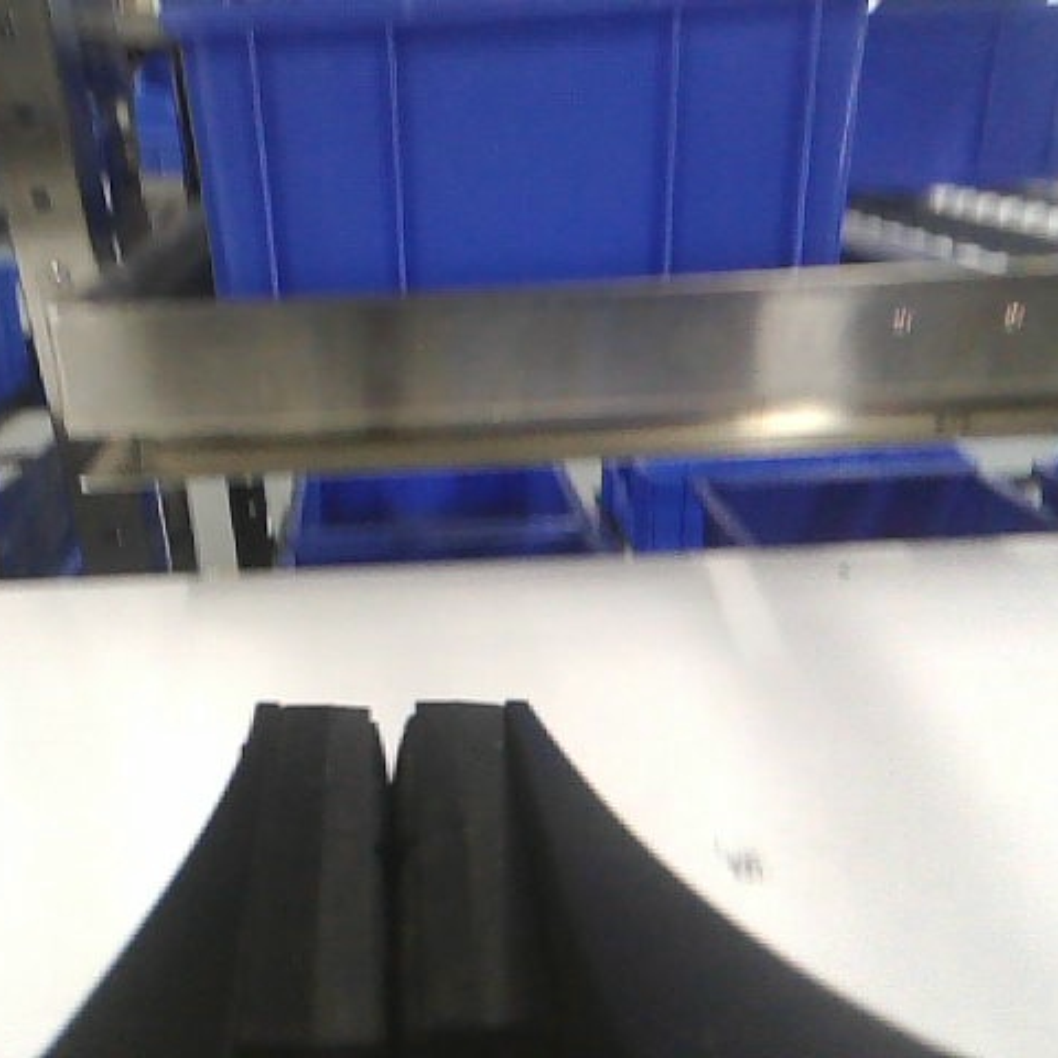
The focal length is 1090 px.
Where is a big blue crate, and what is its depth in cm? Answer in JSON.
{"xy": [395, 144], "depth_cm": 53.9}
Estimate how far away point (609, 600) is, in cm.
61.2
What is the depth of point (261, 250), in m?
0.56
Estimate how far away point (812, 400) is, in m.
0.59
